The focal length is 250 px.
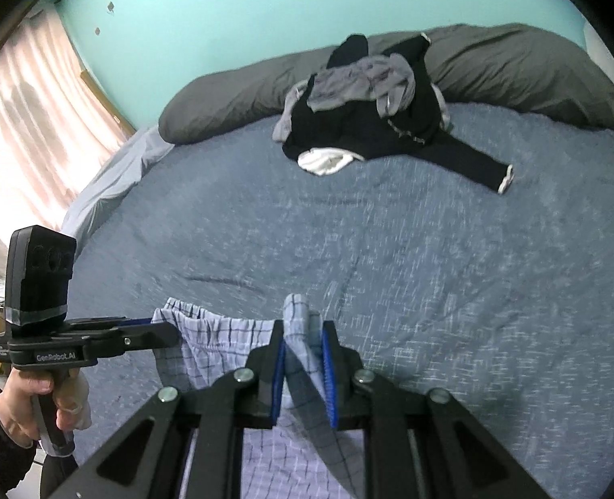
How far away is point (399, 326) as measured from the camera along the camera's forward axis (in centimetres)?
23.7

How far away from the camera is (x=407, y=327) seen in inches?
9.17

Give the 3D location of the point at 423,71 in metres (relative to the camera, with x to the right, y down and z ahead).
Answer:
(0.281, -0.439, 0.439)

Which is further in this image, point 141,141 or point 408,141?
point 141,141

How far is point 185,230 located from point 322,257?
336mm

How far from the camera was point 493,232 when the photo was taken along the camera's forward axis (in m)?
0.259

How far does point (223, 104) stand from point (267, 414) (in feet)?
3.162

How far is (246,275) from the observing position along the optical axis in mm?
350

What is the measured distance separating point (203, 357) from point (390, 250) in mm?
245

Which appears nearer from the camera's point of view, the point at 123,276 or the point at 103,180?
the point at 123,276

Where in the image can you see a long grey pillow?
(518, 65)

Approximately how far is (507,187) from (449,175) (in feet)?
0.342

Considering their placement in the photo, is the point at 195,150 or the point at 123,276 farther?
the point at 195,150

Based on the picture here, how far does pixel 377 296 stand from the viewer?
0.878 feet

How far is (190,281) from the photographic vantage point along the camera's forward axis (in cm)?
38.7

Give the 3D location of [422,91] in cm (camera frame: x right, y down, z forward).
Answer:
(24.5, -34.1, 41.0)

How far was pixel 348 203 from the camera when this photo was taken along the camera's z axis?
38.4cm

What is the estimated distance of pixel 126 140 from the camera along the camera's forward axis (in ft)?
4.868
